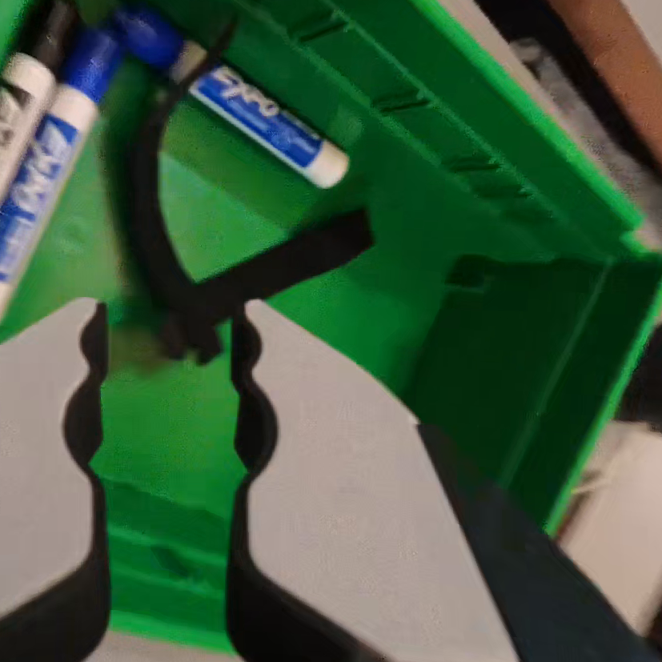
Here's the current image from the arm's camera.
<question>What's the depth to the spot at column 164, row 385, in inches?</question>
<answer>About 11.3 in.</answer>
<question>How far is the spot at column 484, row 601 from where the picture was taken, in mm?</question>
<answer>About 76 mm.</answer>
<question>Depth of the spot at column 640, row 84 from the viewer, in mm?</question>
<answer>About 417 mm.</answer>
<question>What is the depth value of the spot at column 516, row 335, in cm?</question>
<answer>About 35.5 cm.</answer>
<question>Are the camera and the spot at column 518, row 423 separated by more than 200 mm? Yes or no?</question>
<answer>Yes.</answer>
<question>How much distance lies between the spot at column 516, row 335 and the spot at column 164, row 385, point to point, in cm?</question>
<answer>About 17.8 cm.</answer>
